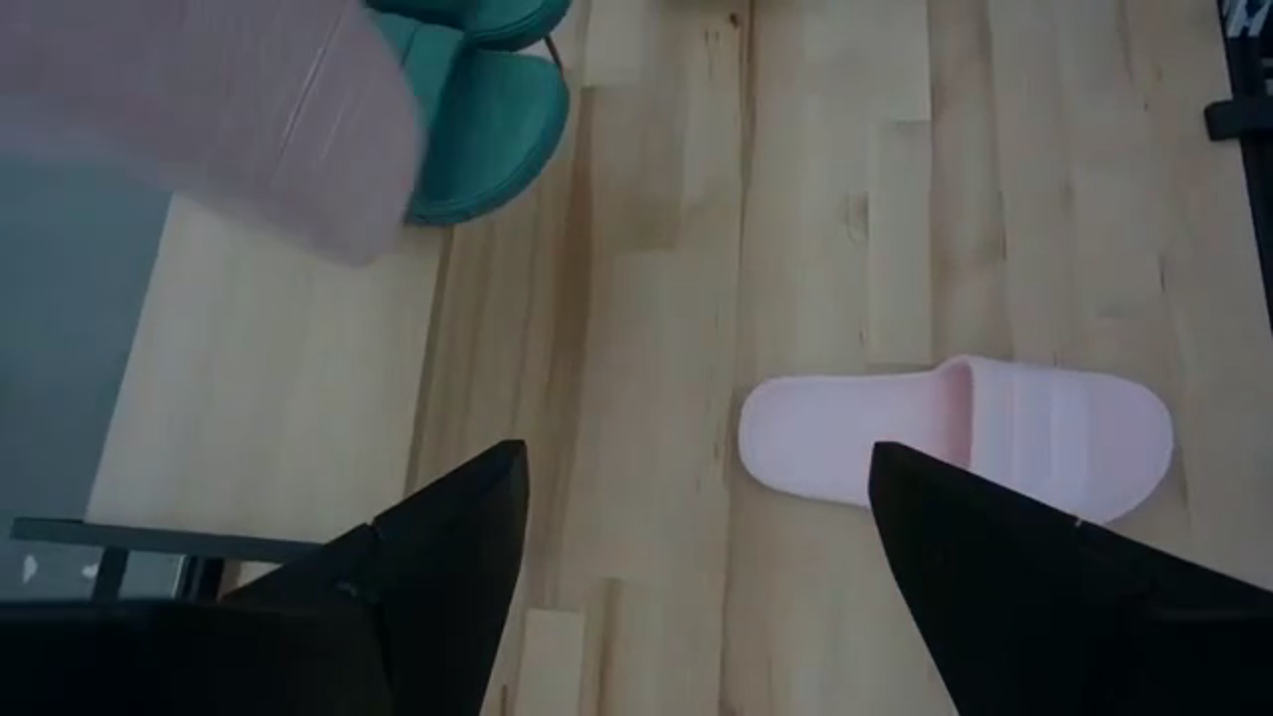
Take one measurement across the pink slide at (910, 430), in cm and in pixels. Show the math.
True span ~ 25.3 cm
Edges: (742, 419), (1171, 449)
Span in pixels = sqrt((1171 - 742)**2 + (449 - 419)**2) = 430 px
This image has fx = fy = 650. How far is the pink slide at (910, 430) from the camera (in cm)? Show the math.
Distance = focal length * true span / span in pixels = 650 * 25.3 / 430 = 38.2 cm
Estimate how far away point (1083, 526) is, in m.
0.074
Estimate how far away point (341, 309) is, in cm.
36.5
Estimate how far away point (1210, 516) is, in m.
0.388
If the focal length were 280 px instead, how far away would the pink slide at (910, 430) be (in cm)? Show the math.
Distance = focal length * true span / span in pixels = 280 * 25.3 / 430 = 16.5 cm
